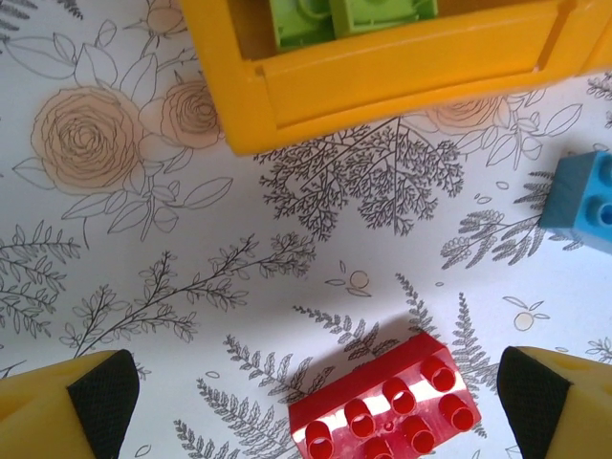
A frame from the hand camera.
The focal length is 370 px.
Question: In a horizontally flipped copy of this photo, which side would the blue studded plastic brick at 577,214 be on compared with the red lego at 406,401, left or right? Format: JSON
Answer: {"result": "left"}

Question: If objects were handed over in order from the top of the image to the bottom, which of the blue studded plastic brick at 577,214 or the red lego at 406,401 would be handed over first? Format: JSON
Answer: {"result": "the blue studded plastic brick"}

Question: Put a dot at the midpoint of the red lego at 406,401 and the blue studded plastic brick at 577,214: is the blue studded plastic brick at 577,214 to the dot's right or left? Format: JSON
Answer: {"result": "right"}

